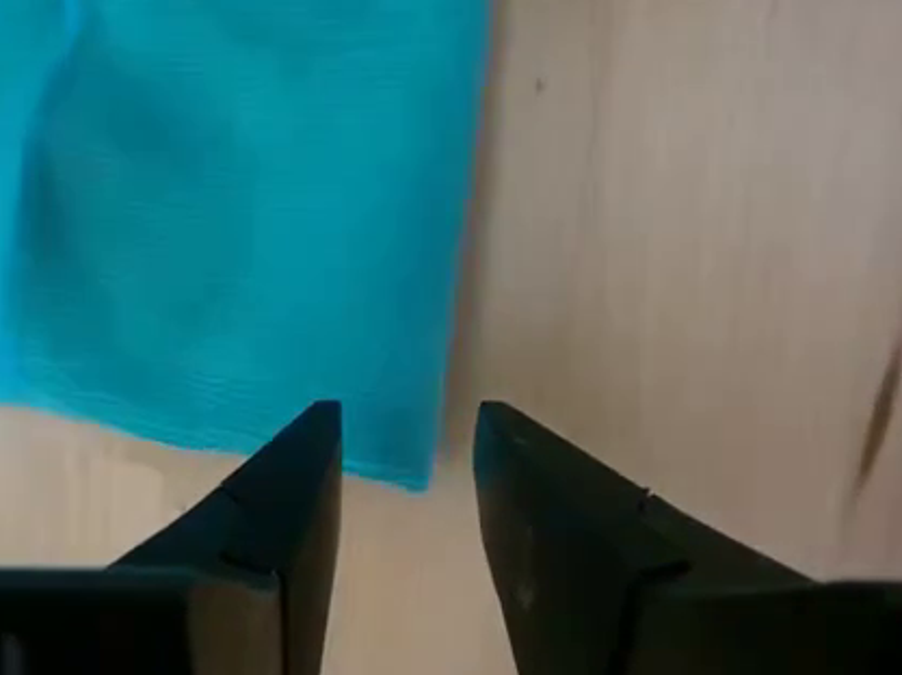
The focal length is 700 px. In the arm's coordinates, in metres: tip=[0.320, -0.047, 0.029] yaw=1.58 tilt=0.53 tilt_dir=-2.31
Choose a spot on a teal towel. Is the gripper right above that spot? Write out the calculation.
Teal towel: at (169, 161)
Where the gripper would land: (469, 411)
Offset right in the picture ~ -0.067 m
Offset up in the picture ~ 0.057 m
Picture right, in the arm's axes = (cos(yaw), sin(yaw)) = (cos(1.58), sin(1.58)) = (-0.009, 1.000)
Picture up, in the arm's axes = (-sin(yaw), cos(yaw)) = (-1.000, -0.009)
Move = offset right * picture right + offset up * picture up = -0.067 * (-0.009, 1.000) + 0.057 * (-1.000, -0.009) = (-0.056, -0.068) m
New position = tip + move = (0.320, -0.047) + (-0.056, -0.068) = (0.264, -0.115) m
Distance to move = sqrt((-0.056)**2 + (-0.068)**2) = 0.088 m
Lined up (within 0.02 m)? 0.088 >= 0.02, so no
